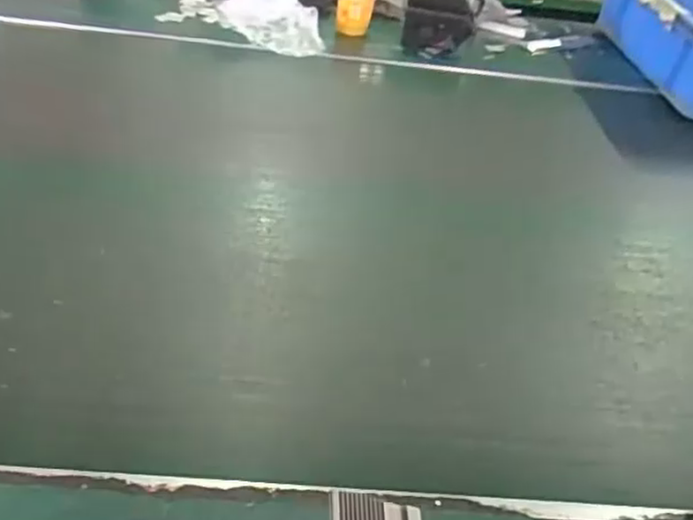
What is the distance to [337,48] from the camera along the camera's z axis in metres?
1.19

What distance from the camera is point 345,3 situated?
1.16 m

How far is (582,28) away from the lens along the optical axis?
1.38m

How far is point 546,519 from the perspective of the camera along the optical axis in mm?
538

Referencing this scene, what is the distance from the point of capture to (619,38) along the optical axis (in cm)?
131.2

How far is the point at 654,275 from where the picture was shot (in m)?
0.84

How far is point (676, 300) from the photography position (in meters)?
0.82

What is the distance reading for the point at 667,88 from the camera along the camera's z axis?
3.781ft

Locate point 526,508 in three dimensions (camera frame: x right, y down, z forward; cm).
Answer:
(14.3, 20.4, 54.5)

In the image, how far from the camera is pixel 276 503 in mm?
500
